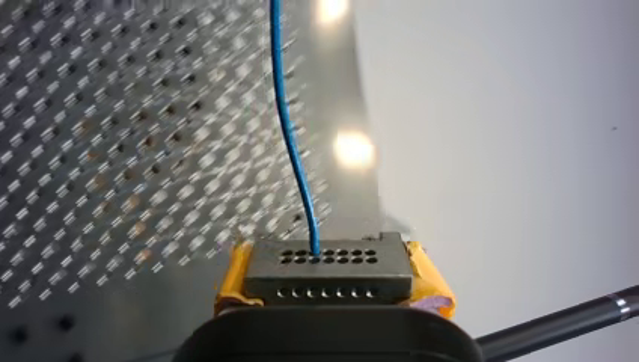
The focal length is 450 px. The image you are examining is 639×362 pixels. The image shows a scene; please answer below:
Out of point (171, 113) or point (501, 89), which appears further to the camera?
point (501, 89)

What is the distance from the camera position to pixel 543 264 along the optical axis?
1.526ft

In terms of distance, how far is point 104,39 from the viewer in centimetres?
32.1

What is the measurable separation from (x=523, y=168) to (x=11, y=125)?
428mm

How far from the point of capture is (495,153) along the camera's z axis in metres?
0.43

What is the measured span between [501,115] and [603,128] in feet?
0.39

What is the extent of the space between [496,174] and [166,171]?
29.7 cm

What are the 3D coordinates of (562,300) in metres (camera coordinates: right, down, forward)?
(0.255, 0.113, 0.482)

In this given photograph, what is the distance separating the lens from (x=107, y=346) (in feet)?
1.13

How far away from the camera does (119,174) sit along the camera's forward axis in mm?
334

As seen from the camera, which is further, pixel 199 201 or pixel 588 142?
pixel 588 142

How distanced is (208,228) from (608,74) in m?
0.41

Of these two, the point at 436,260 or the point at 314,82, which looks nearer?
the point at 314,82

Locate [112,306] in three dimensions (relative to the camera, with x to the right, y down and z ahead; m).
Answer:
(-0.157, 0.085, 0.342)

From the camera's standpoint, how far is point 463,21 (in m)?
0.40

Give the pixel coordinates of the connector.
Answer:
(327, 270)

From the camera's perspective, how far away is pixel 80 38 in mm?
318

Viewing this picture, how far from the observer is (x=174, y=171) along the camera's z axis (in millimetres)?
342
